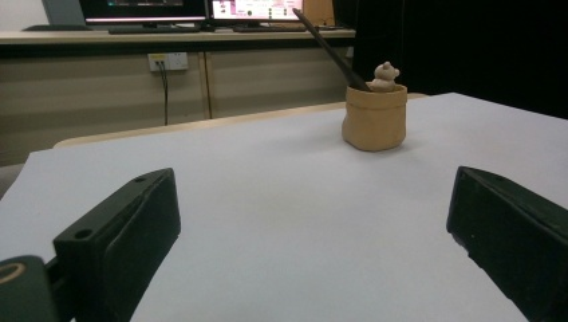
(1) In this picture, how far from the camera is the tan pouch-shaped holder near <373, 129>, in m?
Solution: ~0.367 metres.
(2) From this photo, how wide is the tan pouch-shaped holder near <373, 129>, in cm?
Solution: ~7.6 centimetres.
